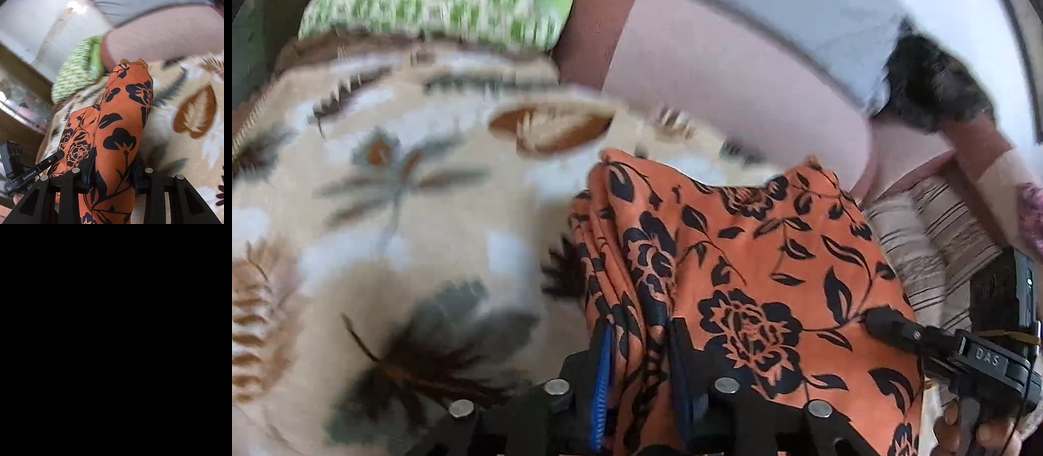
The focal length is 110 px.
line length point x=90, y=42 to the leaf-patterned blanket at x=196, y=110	68 cm
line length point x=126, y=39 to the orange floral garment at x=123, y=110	46 cm
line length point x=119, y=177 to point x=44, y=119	124 cm
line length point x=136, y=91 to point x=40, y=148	77 cm
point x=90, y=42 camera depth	59 cm
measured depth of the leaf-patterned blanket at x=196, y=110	20 cm
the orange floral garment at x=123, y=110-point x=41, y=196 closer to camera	point x=41, y=196
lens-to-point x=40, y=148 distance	60 cm
